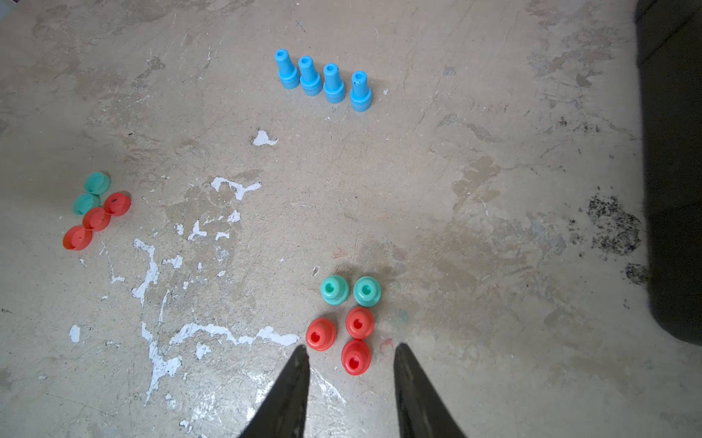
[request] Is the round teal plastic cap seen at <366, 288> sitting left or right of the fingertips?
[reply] right
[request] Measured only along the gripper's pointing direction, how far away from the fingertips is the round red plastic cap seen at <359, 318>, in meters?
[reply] 0.084 meters
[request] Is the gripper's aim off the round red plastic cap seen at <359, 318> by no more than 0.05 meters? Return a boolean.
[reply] false
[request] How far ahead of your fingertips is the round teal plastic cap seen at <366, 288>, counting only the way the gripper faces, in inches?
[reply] 4.1 inches
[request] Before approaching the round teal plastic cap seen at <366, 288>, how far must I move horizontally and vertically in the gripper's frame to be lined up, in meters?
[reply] right: 0.014 meters and down: 0.059 meters
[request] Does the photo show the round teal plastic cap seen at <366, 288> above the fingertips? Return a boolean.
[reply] true
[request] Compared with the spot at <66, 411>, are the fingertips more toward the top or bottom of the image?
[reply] top
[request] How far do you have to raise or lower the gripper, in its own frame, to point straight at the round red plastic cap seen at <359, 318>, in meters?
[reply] down: 0.071 meters
